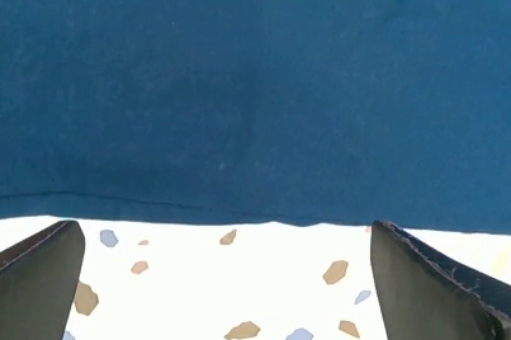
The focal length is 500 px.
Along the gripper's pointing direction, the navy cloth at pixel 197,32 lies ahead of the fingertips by 4 in.
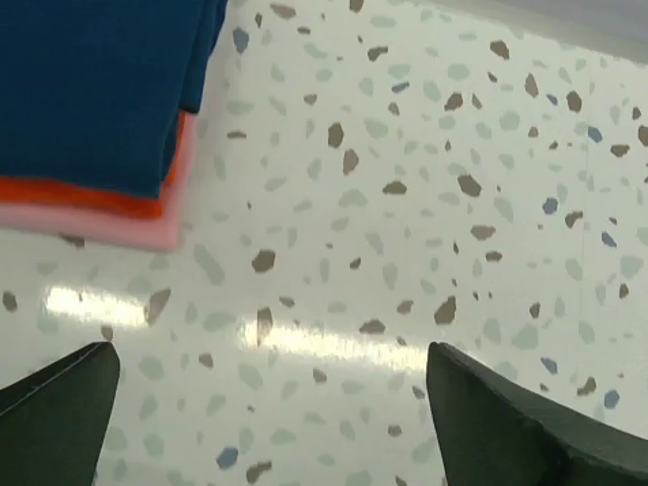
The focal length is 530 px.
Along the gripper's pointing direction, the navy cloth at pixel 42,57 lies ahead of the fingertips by 8 in.
